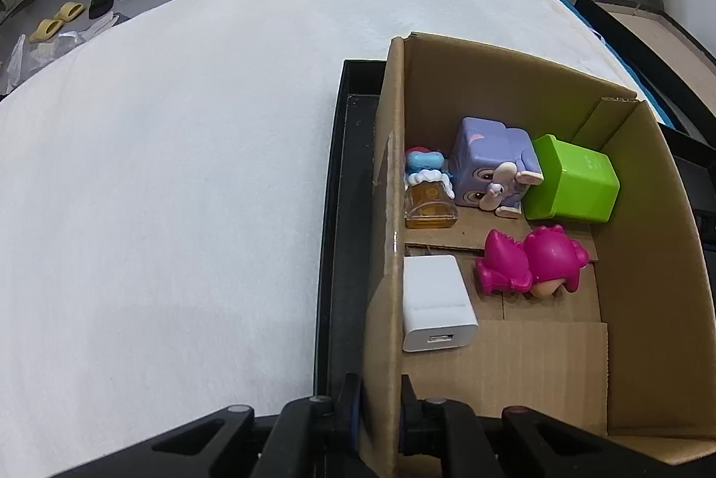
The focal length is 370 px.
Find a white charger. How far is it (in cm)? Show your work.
Location: (435, 304)
Endpoints: (439, 255), (440, 349)
Size in pixels = sqrt((440 - 439)^2 + (349 - 255)^2) = 94 px
Actual size ≈ 4.7 cm
Distance from the camera = focal length * actual size / size in pixels = 370 * 4.7 / 94 = 18.5 cm
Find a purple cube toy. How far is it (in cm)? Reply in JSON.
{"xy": [493, 168], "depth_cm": 19.0}
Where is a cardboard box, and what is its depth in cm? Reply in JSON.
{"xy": [653, 271], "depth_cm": 16.3}
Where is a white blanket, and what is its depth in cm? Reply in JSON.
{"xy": [157, 211], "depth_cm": 21.3}
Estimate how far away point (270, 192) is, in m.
0.222
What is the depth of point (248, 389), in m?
0.189
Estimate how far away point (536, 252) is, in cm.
18.8
